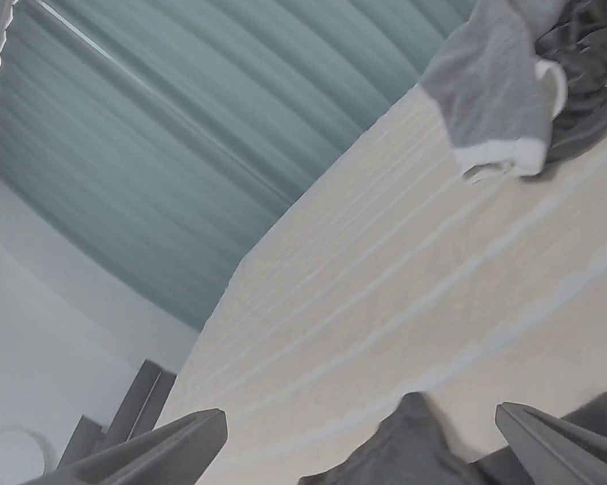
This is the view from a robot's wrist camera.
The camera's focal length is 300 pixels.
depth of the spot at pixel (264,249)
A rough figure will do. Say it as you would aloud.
one hundred twenty-one centimetres

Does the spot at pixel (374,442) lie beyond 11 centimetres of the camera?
yep

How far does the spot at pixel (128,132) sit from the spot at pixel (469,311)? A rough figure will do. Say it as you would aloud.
two hundred three centimetres

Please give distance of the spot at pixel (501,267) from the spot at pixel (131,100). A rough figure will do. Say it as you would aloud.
one hundred ninety-eight centimetres

